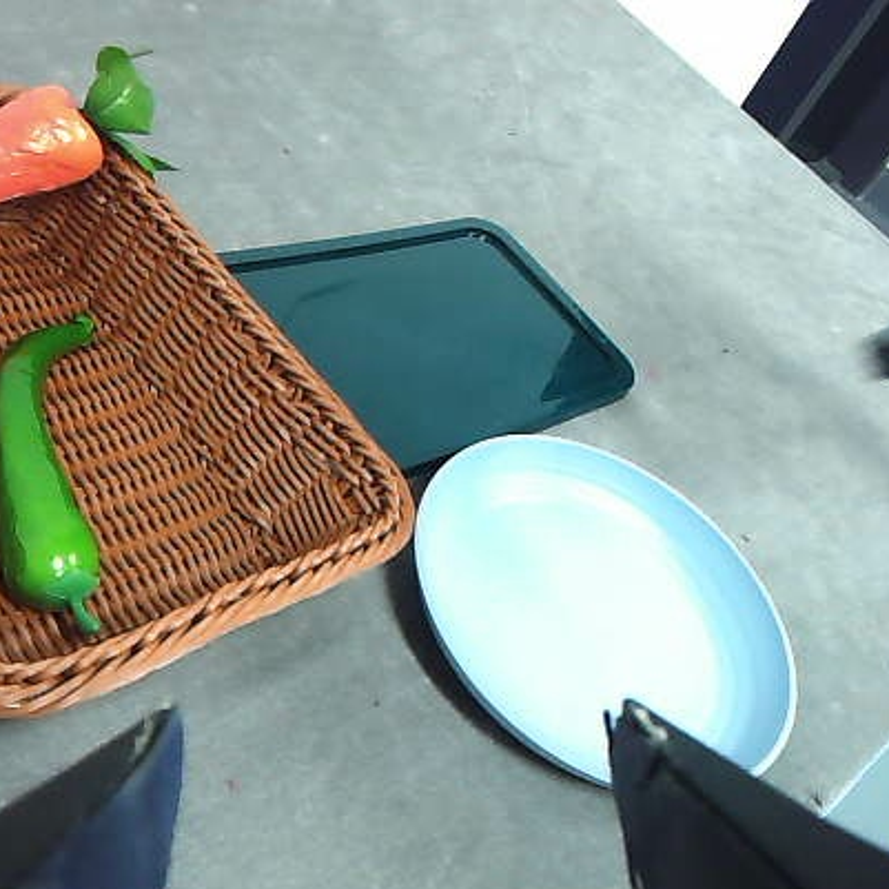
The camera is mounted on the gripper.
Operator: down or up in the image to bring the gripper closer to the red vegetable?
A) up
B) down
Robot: A
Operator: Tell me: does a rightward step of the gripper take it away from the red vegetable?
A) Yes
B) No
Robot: A
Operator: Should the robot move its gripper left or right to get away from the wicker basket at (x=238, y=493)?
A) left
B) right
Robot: B
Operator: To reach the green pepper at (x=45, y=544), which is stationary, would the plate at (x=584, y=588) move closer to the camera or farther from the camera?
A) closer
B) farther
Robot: A
